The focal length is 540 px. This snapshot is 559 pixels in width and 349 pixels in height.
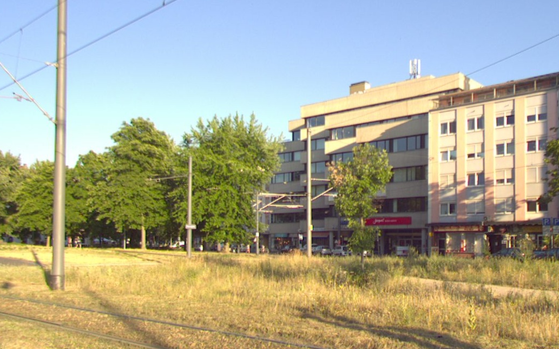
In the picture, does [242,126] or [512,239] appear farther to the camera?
[242,126]

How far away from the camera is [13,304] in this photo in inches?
556

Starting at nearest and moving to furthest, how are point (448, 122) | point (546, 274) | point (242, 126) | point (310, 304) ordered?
point (310, 304) < point (546, 274) < point (448, 122) < point (242, 126)

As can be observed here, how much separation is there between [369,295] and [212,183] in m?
46.8

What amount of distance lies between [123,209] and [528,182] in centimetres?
4590

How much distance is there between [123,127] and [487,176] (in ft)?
145

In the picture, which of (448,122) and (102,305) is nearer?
(102,305)

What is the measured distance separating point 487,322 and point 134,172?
2403 inches

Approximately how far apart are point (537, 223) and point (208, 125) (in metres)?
36.7

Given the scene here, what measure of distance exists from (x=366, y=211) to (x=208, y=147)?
1869 inches

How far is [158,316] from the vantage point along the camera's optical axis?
11.4m

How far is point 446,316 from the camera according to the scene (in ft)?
36.8

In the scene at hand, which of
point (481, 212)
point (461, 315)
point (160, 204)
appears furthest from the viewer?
point (160, 204)

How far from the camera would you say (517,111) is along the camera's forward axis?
53715 millimetres

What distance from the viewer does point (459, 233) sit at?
56612 millimetres

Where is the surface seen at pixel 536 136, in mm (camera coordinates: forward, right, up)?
(52108, 25482, 3687)

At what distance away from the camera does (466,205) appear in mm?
56627

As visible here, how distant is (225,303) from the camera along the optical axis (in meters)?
13.3

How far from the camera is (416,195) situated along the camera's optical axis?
67.7m

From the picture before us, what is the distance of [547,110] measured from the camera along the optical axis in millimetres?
51493

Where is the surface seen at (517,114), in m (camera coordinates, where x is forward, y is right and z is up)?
(53.59, 24.08, 5.91)

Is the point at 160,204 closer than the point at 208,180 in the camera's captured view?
No

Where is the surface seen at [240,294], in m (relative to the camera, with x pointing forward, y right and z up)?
(16.05, -1.15, -3.50)
